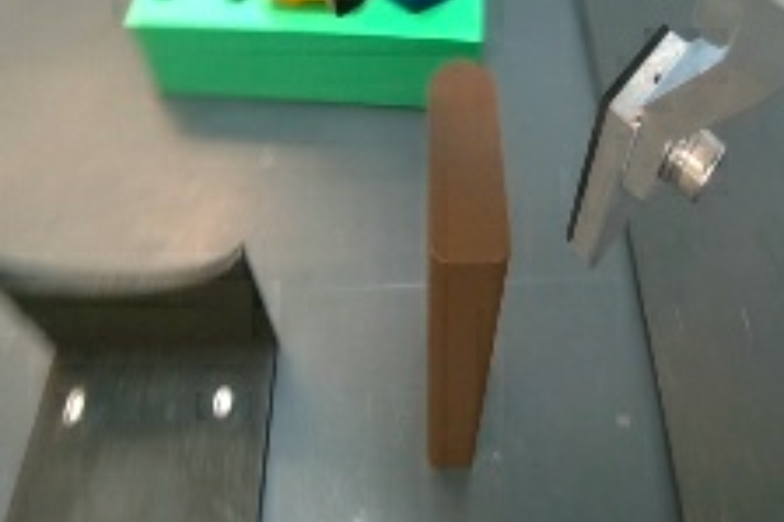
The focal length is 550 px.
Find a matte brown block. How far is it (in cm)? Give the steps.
Position in the image: (467, 197)
Opposite edges: (428, 264), (505, 264)
Span in the image = 505 - 428 = 77 px
True span ≈ 2.2 cm
Distance = focal length · true span / span in the image = 550 · 2.2 / 77 = 15.7 cm
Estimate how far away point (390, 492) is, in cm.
27.2
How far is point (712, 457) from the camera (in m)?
0.26
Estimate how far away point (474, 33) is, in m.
0.35
